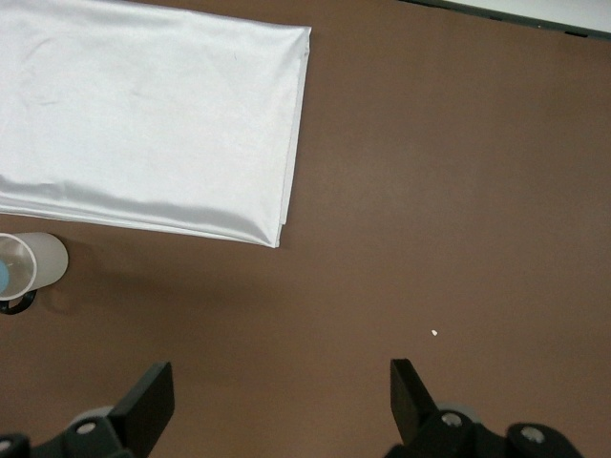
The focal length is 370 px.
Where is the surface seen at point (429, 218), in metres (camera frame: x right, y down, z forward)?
(0.201, -0.019, 0.612)

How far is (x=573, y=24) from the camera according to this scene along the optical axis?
593mm

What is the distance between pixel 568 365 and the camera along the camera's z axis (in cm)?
63.4

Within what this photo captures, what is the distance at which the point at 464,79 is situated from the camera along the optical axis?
60.0 cm

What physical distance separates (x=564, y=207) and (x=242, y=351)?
594 mm

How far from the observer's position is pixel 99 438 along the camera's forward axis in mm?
98

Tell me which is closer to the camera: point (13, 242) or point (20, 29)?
point (13, 242)

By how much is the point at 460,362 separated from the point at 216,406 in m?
0.42

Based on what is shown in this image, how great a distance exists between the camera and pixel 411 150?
60.5 cm

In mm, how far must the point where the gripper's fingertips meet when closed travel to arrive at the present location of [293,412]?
525

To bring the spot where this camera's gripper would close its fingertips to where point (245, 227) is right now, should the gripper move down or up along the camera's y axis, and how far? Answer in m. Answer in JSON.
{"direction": "up", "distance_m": 0.065}

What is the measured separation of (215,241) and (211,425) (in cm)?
31.3

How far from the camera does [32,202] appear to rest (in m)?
0.58

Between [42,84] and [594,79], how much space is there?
35.22 inches

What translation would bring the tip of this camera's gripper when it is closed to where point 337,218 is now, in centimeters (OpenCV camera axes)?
(6.0, -7.9, 44.4)

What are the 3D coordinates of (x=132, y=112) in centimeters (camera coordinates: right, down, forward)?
(-28.0, -19.0, 58.7)

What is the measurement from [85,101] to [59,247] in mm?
236

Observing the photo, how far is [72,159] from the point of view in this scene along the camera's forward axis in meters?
0.59

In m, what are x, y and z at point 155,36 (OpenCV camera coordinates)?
(-0.241, -0.307, 0.579)

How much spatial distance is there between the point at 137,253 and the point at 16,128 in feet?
0.90

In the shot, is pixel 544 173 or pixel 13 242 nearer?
pixel 13 242

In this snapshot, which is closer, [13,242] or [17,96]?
[13,242]

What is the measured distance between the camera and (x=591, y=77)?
605 mm

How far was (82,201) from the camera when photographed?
587 mm

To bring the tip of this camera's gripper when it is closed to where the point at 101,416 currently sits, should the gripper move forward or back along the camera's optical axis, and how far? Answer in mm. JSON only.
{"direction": "back", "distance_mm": 57}
